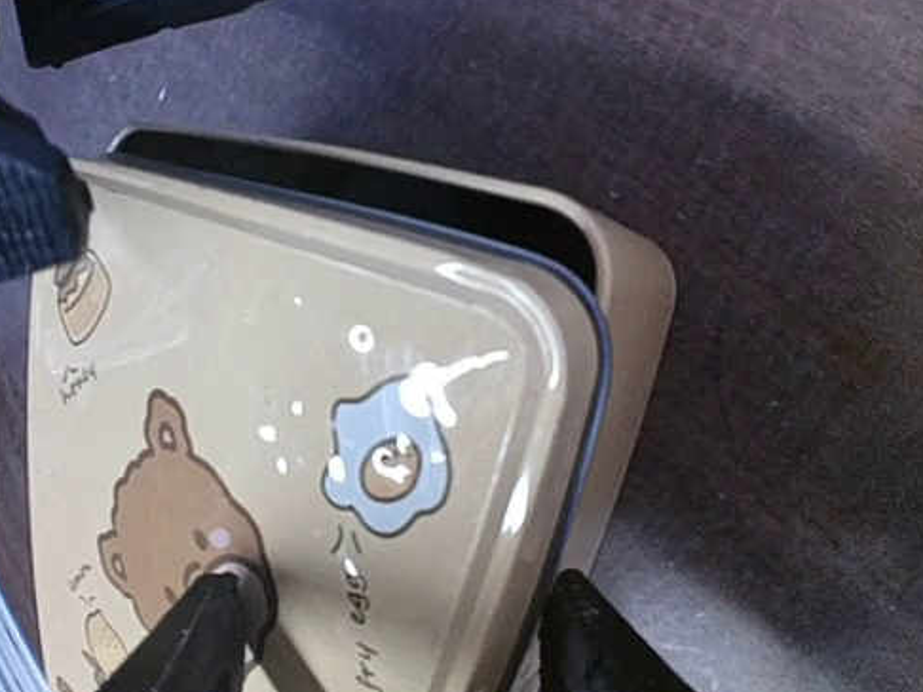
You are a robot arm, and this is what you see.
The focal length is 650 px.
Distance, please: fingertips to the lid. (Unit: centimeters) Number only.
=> 4
